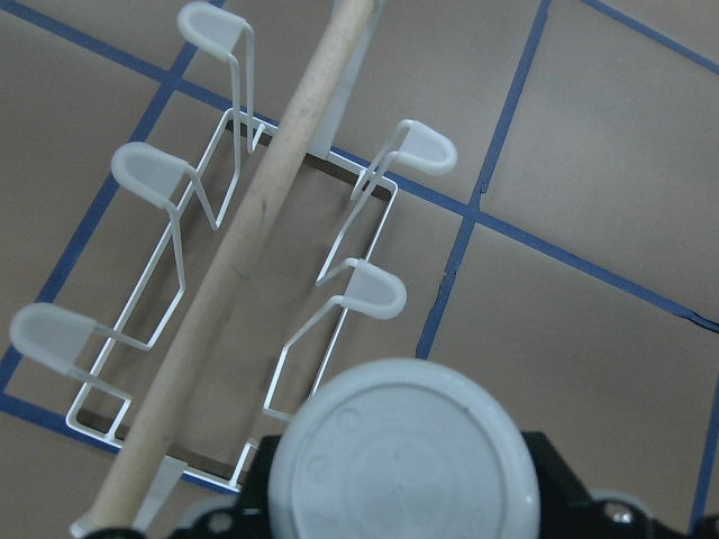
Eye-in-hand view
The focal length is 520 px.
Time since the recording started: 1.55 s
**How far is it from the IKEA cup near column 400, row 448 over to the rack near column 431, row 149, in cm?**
13.5

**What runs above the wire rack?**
A wooden rod

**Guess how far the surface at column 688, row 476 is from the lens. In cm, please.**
39.7

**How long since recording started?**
The recording started 1.55 s ago.

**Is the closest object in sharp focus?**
No, the round object nearest the camera looks slightly blurry.

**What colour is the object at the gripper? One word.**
White

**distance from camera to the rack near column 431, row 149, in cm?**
22.1

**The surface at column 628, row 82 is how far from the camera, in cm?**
46.4

